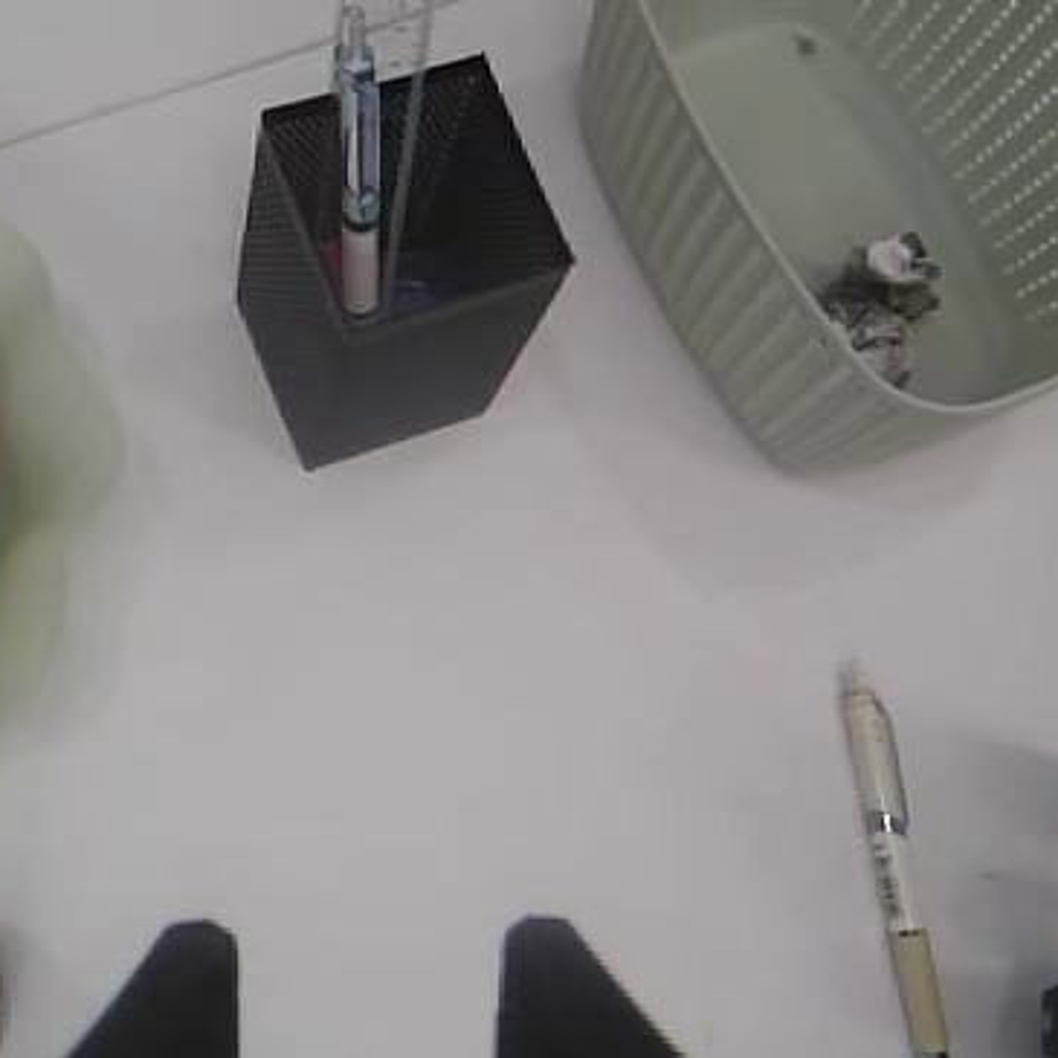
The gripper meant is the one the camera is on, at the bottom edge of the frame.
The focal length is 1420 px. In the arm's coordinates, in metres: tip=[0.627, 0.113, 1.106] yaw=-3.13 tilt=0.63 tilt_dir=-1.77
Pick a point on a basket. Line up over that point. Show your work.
Basket: pixel (720, 294)
Spot straight below the gripper: (194, 1011)
Offset right in the image ≈ 0.164 m
Offset up in the image ≈ 0.232 m
Image right, in the arm's axes = (cos(yaw), sin(yaw)) = (cos(-3.13), sin(-3.13)) = (-1.000, -0.012)
Image up, in the arm's axes = (-sin(yaw), cos(yaw)) = (0.012, -1.000)
Move = offset right * image right + offset up * image up = 0.164 * (-1.000, -0.012) + 0.232 * (0.012, -1.000) = (-0.161, -0.234) m
Goal = tip + move = (0.627, 0.113) + (-0.161, -0.234) = (0.466, -0.121) m
Distance to move = sqrt((-0.161)^2 + (-0.234)^2) = 0.284 m
Already lined up (within 0.02 m)? 0.284 >= 0.02, so no
